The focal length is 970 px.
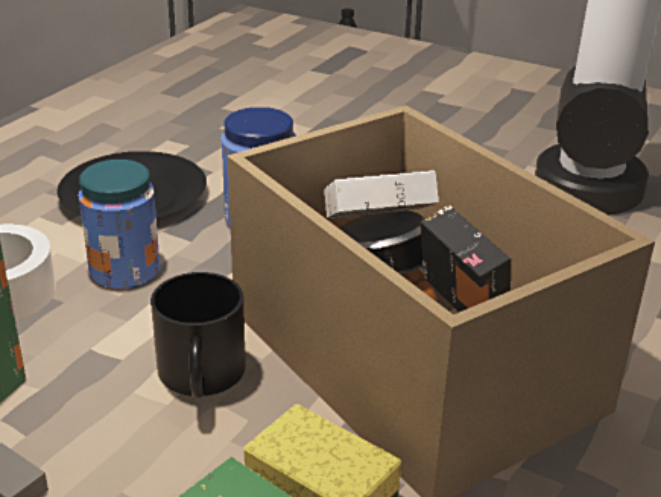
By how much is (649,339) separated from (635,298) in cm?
17.3

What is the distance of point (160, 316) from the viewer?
0.807m

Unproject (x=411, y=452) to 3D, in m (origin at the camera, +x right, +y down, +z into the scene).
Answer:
(0.061, 0.154, 0.740)

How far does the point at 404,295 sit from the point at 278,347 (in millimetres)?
229

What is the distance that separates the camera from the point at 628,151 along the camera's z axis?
3.540ft

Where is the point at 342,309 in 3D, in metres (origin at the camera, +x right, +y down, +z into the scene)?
(0.009, 0.048, 0.763)

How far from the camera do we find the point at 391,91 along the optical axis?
4.629 feet

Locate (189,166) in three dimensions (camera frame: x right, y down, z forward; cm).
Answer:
(-17.1, -9.9, 116.8)

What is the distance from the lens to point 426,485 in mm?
736

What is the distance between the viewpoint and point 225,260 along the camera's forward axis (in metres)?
1.023

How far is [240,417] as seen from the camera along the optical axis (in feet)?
2.682

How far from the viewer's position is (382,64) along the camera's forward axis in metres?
1.501

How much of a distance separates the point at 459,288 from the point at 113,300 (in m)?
0.358

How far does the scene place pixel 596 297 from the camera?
2.410ft

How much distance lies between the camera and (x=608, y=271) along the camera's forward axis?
0.728 meters
